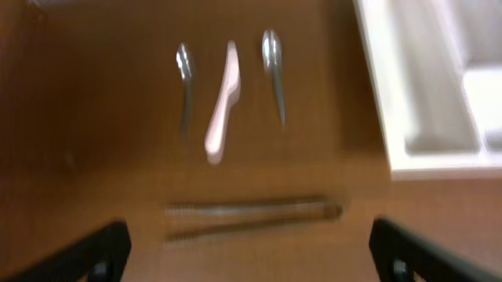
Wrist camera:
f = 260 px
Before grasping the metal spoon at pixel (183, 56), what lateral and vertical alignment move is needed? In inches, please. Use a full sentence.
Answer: Relative to where the gripper currently aims, the metal spoon at pixel (183, 56) lies 4.6 inches left and 0.5 inches up.
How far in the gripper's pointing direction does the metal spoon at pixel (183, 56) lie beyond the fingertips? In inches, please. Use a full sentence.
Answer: The forward offset of the metal spoon at pixel (183, 56) from the gripper's fingertips along the gripper's axis is 15.4 inches.
